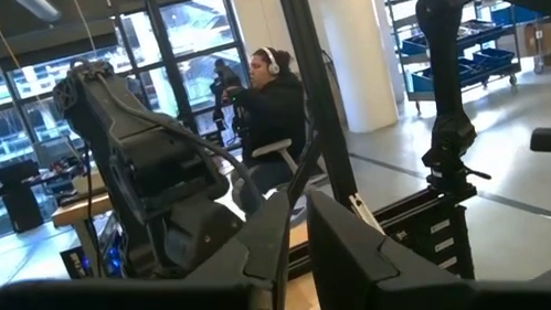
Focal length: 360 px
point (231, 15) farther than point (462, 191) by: 11.8 ft
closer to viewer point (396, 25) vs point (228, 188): point (228, 188)
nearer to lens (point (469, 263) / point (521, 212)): point (469, 263)
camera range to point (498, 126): 11.6 ft
